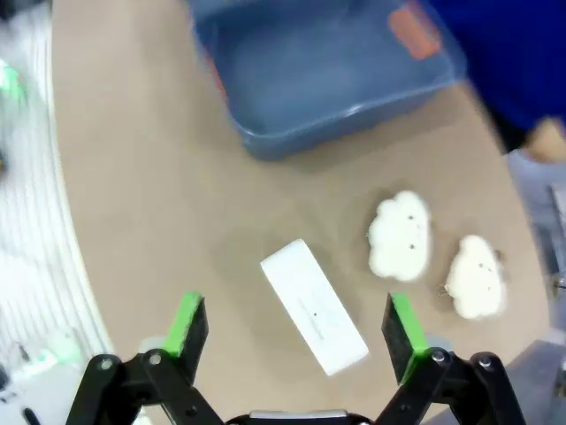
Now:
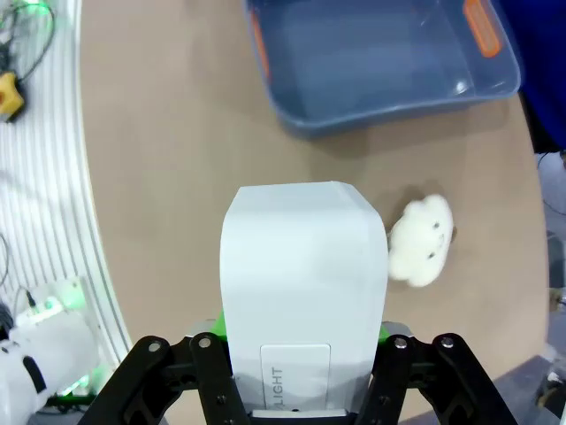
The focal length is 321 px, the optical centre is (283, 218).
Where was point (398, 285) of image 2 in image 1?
[386, 286]
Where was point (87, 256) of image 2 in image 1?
[78, 308]
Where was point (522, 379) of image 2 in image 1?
[536, 376]
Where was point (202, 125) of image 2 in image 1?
[176, 160]
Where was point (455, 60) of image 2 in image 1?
[402, 68]
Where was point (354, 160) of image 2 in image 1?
[322, 173]
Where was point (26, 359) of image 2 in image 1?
[26, 411]
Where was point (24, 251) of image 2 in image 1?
[14, 310]
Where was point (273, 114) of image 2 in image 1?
[241, 142]
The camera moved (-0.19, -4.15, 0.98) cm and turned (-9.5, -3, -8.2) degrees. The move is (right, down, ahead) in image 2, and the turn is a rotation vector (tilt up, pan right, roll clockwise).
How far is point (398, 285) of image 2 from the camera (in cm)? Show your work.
Same point in image 1: (386, 286)
Lens distortion: too large to triangulate
Estimated depth ≈ 36.0 cm
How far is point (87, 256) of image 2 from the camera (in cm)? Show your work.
Same point in image 1: (78, 308)
Lens distortion: too large to triangulate
Estimated depth ≈ 50.4 cm
